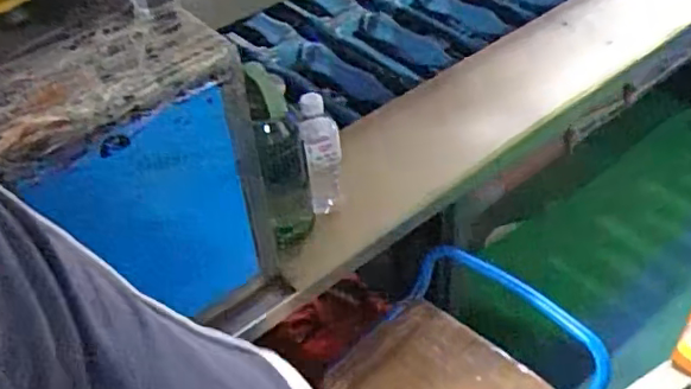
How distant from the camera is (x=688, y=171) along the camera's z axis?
2054 mm

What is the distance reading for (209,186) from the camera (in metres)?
0.85

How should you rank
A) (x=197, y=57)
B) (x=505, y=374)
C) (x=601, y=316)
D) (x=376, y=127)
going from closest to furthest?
(x=197, y=57) → (x=505, y=374) → (x=376, y=127) → (x=601, y=316)

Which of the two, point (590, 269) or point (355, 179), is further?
point (590, 269)

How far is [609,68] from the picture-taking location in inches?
52.68

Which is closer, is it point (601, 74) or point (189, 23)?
point (189, 23)

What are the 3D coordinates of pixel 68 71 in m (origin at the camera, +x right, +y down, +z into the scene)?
(-0.310, -0.137, 0.770)

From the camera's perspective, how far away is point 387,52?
1.70 meters

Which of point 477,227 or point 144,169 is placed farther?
point 477,227

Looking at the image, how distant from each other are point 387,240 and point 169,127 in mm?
450

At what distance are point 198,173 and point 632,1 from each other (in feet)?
3.67

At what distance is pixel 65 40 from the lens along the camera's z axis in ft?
2.69

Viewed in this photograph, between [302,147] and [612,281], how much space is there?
4.350ft

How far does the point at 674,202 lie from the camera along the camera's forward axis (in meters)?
1.96

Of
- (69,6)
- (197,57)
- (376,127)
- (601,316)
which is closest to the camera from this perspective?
(197,57)

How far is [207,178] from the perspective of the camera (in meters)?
0.84

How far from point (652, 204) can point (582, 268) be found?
10.67 inches

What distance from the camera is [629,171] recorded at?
6.706 feet

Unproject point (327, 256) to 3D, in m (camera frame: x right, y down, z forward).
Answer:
(-0.034, 0.114, 1.256)

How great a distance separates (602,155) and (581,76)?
941 mm

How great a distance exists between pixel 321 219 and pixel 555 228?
42.56 inches

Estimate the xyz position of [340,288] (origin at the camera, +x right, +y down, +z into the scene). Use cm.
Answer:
(-1.3, 22.4, 163.8)

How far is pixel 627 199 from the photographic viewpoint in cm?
202.2
